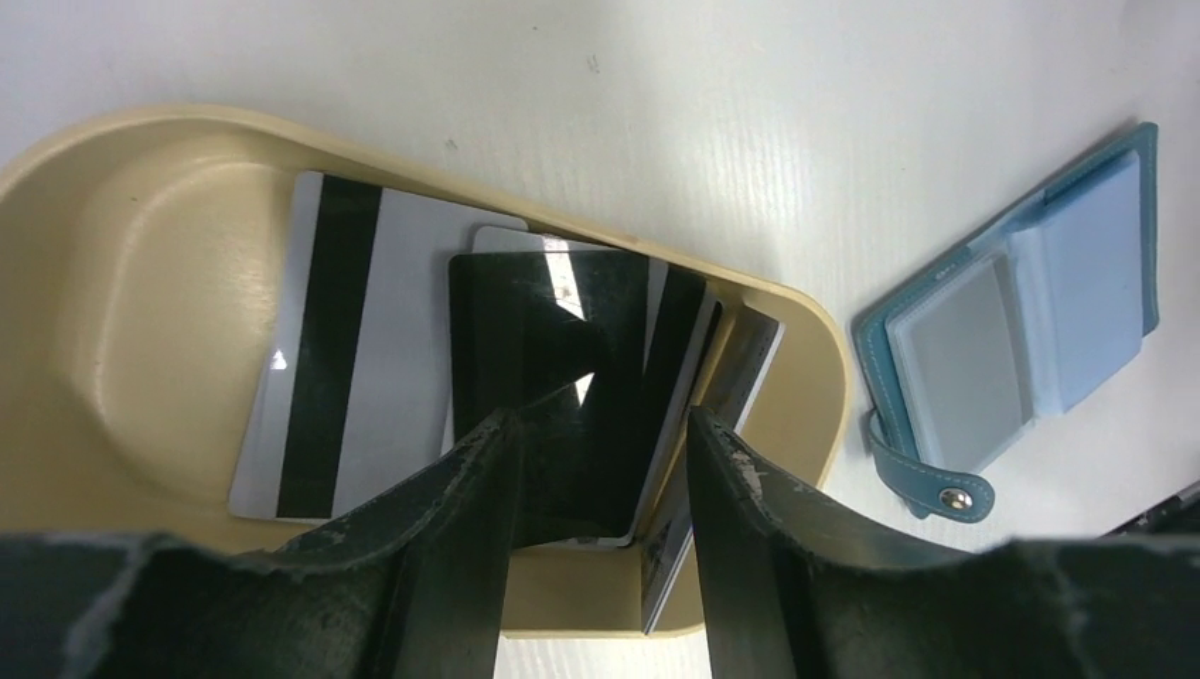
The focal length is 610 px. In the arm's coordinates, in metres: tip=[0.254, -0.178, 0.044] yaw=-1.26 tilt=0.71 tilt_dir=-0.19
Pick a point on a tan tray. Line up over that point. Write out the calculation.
Tan tray: at (147, 197)
Where the gripper would land: (572, 389)
Offset right in the picture: about -0.091 m
Offset up in the picture: about 0.054 m
Picture right, in the arm's axes = (cos(yaw), sin(yaw)) = (cos(-1.26), sin(-1.26)) = (0.306, -0.952)
Picture up, in the arm's axes = (-sin(yaw), cos(yaw)) = (0.952, 0.306)
Move = offset right * picture right + offset up * picture up = -0.091 * (0.306, -0.952) + 0.054 * (0.952, 0.306) = (0.024, 0.103) m
Target = tip + move = (0.254, -0.178) + (0.024, 0.103) = (0.278, -0.075) m
Distance to move = sqrt(0.024^2 + 0.103^2) = 0.106 m
Lined up before moving (within 0.02 m)? 0.106 >= 0.02, so no
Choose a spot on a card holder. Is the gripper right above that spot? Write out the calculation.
Card holder: at (998, 338)
Where the gripper would land: (572, 389)
Offset right in the picture: about 0.184 m
Offset up in the picture: about -0.008 m (measured in the arm's xy plane; from this camera angle, the point appears above the landing spot)
Picture right, in the arm's axes = (cos(yaw), sin(yaw)) = (cos(-1.26), sin(-1.26)) = (0.306, -0.952)
Picture up, in the arm's axes = (-sin(yaw), cos(yaw)) = (0.952, 0.306)
Move = offset right * picture right + offset up * picture up = 0.184 * (0.306, -0.952) + (-0.008) * (0.952, 0.306) = (0.049, -0.178) m
Target = tip + move = (0.254, -0.178) + (0.049, -0.178) = (0.303, -0.356) m
Distance to move = sqrt(0.049^2 + (-0.178)^2) = 0.185 m
Lined up (within 0.02 m)? 0.185 >= 0.02, so no
